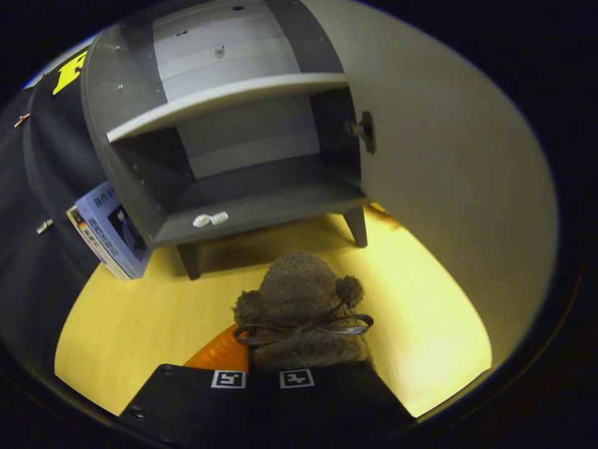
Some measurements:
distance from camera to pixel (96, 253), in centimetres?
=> It's 27.3 centimetres away.
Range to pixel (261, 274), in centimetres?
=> About 34.3 centimetres from the camera.
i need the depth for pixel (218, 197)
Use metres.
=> Roughly 0.362 metres from the viewpoint.
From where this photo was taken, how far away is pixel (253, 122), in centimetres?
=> Approximately 46.0 centimetres.
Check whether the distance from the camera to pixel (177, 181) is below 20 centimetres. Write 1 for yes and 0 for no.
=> 0
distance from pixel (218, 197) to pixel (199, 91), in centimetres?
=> ~33.0 centimetres
